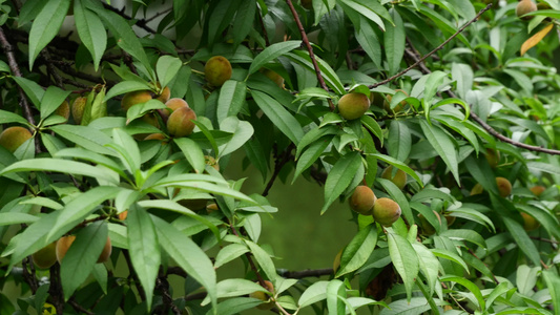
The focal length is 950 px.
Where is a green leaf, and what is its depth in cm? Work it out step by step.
Pixel: (58, 223)
Endpoints: (11, 257), (115, 187)
Size in the image = sqrt((115 - 11)**2 + (257 - 187)**2) = 125 px
Real size ~ 12.0 cm
Distance from the camera = focal length * real size / size in the image = 950 * 12.0 / 125 = 91.2 cm
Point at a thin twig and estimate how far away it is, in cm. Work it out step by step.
Pixel: (434, 50)
Endpoints: (369, 86), (491, 6)
Size in the image = sqrt((491 - 369)**2 + (86 - 6)**2) = 146 px
Real size ~ 18.4 cm
Distance from the camera = focal length * real size / size in the image = 950 * 18.4 / 146 = 119.7 cm
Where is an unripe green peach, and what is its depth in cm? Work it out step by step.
Pixel: (353, 105)
Endpoints: (338, 111), (369, 100)
Size in the image = sqrt((369 - 338)**2 + (111 - 100)**2) = 33 px
Real size ~ 4.0 cm
Distance from the camera = focal length * real size / size in the image = 950 * 4.0 / 33 = 115.2 cm
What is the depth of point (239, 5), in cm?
130.1
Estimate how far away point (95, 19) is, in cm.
117.3
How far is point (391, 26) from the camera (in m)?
1.407
